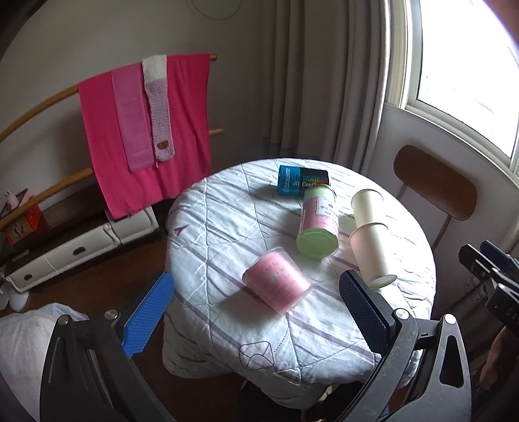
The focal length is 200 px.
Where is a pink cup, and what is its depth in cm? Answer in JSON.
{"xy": [274, 277], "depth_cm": 22.1}
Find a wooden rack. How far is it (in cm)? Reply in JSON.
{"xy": [85, 173], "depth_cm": 73.5}
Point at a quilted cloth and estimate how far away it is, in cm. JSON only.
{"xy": [231, 216], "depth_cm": 38.3}
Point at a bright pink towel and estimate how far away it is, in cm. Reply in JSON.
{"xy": [128, 192], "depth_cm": 93.4}
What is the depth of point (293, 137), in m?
1.235
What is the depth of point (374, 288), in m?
0.253
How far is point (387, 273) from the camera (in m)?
0.221
